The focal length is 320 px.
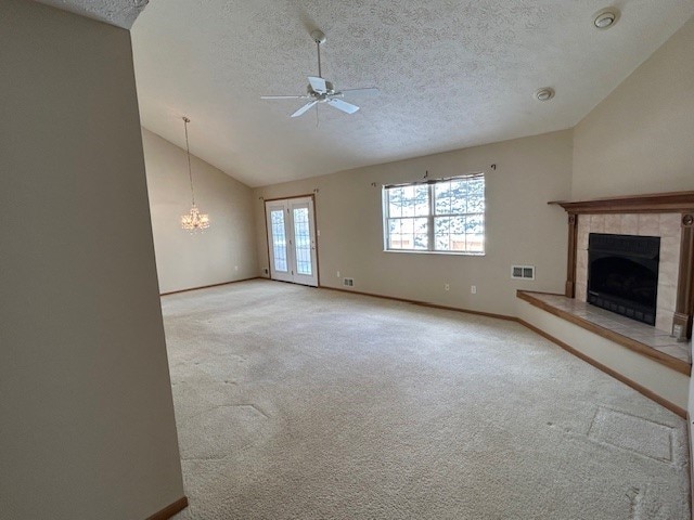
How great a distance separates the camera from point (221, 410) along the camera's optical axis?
264 centimetres

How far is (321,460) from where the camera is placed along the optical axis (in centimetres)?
202

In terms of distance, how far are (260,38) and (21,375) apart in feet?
11.2

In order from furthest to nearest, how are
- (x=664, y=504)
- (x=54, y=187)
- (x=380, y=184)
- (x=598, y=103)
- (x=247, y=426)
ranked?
(x=380, y=184) > (x=598, y=103) > (x=247, y=426) > (x=664, y=504) > (x=54, y=187)

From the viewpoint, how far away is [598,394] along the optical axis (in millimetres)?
2668

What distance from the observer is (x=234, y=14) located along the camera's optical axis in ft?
10.0

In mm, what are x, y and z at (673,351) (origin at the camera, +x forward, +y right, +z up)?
(2506, 2557, -717)

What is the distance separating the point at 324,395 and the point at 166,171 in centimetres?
645

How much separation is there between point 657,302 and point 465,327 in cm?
196

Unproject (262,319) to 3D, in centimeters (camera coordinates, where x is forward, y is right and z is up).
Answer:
(512, -134, -94)

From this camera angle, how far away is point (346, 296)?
6.50 meters

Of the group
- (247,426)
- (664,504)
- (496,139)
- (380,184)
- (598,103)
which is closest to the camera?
(664,504)

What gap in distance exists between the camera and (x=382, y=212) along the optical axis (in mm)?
5926

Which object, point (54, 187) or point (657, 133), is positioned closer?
point (54, 187)

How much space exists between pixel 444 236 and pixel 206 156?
5627 mm

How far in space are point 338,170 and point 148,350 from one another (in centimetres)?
548

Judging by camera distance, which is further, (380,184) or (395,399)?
(380,184)

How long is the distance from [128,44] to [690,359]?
4035 millimetres

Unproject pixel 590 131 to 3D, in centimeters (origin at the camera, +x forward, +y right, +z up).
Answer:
(374, 284, 150)

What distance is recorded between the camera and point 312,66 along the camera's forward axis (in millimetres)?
3586

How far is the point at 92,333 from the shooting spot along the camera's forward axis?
1.43 metres

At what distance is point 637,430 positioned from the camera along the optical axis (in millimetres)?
2215

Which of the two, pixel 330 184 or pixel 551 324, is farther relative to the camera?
pixel 330 184
